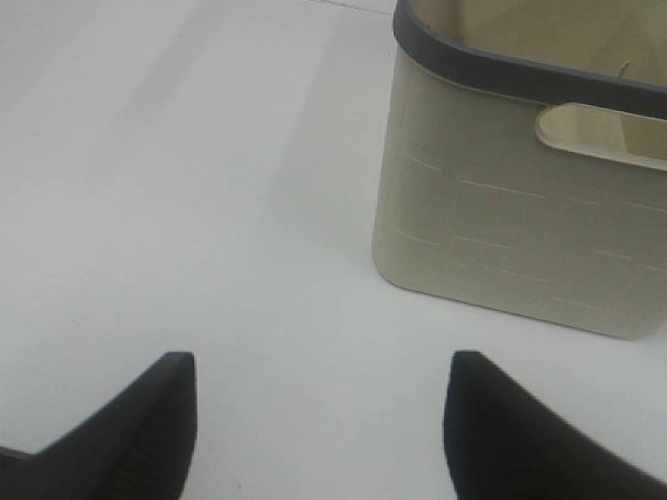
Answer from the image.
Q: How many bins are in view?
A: There is one bin in view.
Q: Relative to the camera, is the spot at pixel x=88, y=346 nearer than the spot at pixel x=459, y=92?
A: no
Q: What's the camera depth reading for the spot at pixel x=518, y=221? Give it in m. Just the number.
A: 0.331
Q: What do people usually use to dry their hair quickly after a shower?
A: A hair dryer.
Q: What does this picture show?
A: It shows a robot gripper's two dark fingers over a white surface with a beige, dark-rimmed container on it.
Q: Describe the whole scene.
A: A beige bin with a dark rim and a handle at its side stands on a plain white surface, at the upper right and partly cut off by the edge of the photo. Two dark gripper fingers reach in from the bottom. The rest of the surface is mostly empty.
